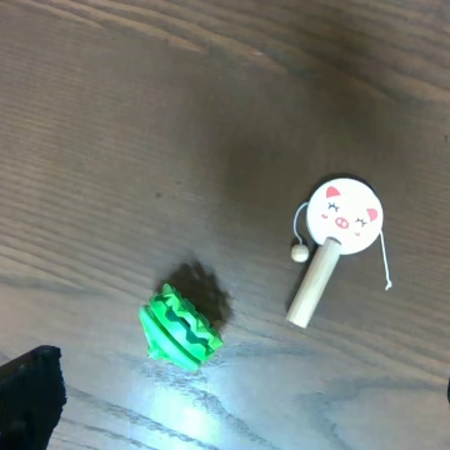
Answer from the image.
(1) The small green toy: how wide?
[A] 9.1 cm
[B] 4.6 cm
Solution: B
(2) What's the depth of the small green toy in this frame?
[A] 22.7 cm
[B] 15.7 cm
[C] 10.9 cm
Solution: A
